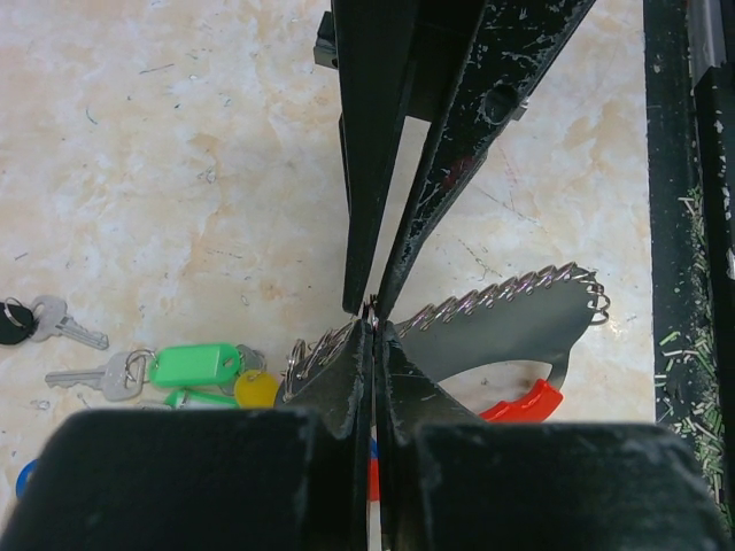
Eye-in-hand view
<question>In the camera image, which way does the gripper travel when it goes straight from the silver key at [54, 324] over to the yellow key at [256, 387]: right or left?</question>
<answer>right</answer>
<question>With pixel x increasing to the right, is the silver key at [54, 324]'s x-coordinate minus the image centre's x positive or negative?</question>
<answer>negative</answer>
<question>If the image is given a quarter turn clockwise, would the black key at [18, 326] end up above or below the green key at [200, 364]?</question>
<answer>above</answer>
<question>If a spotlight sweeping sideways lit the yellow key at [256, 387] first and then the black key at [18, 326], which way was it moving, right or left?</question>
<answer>left</answer>
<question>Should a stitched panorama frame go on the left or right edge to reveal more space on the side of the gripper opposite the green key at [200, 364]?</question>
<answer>right</answer>
